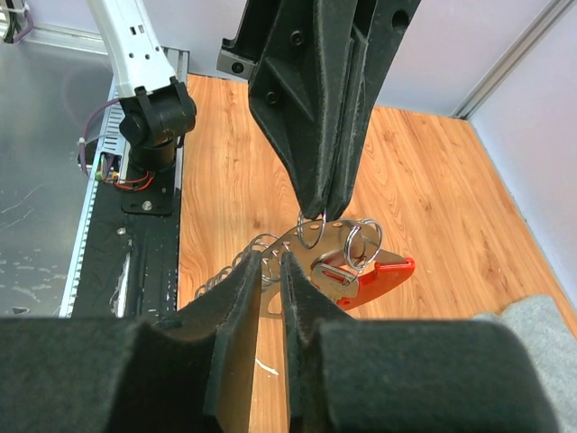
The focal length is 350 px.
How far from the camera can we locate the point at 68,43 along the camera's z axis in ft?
2.116

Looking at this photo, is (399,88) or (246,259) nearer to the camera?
(246,259)

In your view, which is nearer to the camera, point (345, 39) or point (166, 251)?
point (345, 39)

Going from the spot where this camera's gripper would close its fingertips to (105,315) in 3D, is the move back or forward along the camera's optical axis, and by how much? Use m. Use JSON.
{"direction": "forward", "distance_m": 0.264}

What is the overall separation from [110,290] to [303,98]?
1.270ft

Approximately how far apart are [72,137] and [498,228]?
797mm

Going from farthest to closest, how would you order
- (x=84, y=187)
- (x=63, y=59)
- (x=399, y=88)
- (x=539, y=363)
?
(x=399, y=88), (x=63, y=59), (x=539, y=363), (x=84, y=187)

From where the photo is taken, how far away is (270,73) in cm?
16.1

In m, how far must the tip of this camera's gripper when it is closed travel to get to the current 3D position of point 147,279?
0.356

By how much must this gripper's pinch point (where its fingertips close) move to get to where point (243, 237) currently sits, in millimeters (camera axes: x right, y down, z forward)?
(-57, 16, 380)

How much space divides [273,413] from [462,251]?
0.446m

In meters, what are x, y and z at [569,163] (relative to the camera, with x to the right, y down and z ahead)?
(0.565, -0.101, 0.691)

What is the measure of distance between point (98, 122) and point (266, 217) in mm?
315

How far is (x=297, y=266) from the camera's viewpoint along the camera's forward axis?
12.5 centimetres

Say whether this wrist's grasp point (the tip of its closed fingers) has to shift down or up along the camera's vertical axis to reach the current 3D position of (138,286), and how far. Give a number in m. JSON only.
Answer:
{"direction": "down", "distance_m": 0.072}

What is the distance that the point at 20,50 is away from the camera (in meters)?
0.604

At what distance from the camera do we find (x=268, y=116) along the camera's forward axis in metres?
0.167

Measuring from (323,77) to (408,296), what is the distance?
50.0 cm

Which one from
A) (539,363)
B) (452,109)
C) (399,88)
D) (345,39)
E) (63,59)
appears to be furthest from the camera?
(452,109)

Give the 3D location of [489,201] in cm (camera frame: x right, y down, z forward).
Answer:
(44.2, -2.7, 75.3)

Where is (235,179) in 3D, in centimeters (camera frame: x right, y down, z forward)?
(-8.3, -5.7, 58.5)

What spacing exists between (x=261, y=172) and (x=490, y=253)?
0.460 m

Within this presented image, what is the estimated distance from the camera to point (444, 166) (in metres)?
0.773

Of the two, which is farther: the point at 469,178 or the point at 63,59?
the point at 469,178

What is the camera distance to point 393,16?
137 mm

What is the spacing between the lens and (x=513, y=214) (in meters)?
0.752

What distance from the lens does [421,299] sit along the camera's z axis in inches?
22.07
